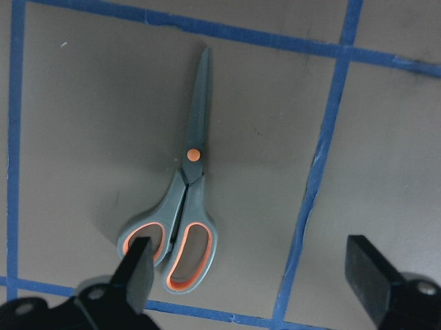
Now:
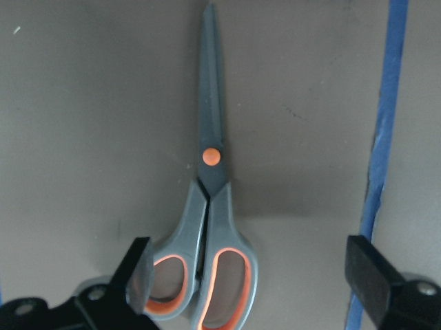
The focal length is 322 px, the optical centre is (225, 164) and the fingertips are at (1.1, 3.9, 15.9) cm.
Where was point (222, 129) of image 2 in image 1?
[204, 136]
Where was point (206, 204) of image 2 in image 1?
[185, 189]
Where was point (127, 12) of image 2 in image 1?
[146, 44]
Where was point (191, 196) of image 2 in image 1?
[175, 182]
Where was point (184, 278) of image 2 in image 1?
[161, 240]
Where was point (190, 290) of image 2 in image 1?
[165, 250]
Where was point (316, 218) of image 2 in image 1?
[265, 210]
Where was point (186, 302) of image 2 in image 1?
[160, 259]
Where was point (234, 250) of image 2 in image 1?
[201, 225]
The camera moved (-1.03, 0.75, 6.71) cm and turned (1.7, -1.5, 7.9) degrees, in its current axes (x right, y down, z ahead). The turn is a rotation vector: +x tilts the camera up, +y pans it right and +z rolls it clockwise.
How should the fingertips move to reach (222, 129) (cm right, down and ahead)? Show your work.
Match in image 1: (204, 136)
Lens distortion: small
Corrected for the turn = (204, 136) rotated by (-1.7, 1.5, -7.9) degrees = (209, 148)
Parallax in y = 148 - 129 = 19 px
Pixels from centre = 148 - 164 = -16 px
Depth = (focal length · move down - pixels from centre · move ahead) / parallax = (322 · 0.75 - (-16) · 6.71) / 19 = (241.5 - (-107.36)) / 19 = 348.86 / 19 = 18.4 cm
Right of the camera = (x - centre x) · depth / focal length = (222 - 225) · 18.4 / 322 = -0.2 cm
Down from the camera = (y - centre y) · depth / focal length = (129 - 164) · 18.4 / 322 = -2.0 cm
From the fingertips = (right, down, depth) - fingertips = (-0.2, -2.0, 18.4) - (1.1, 3.9, 15.9) = (-1.3, -5.9, 2.5) cm
Between the fingers? no
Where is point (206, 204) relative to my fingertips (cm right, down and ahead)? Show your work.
Match in image 1: (185, 189)
Lens distortion: small
Corrected for the turn = (185, 189) rotated by (-1.7, 1.5, -7.9) degrees = (198, 203)
Parallax in x = 198 - 206 = -8 px, too small to triangulate
Depth ≈ 18.7 cm
Right of the camera = (x - centre x) · depth / focal length = (206 - 225) · 18.7 / 322 = -1.1 cm
Down from the camera = (y - centre y) · depth / focal length = (204 - 164) · 18.7 / 322 = 2.3 cm
From the fingertips = (right, down, depth) - fingertips = (-1.1, 2.3, 18.7) - (1.1, 3.9, 15.9) = (-2.2, -1.6, 2.8) cm
Between the fingers? no
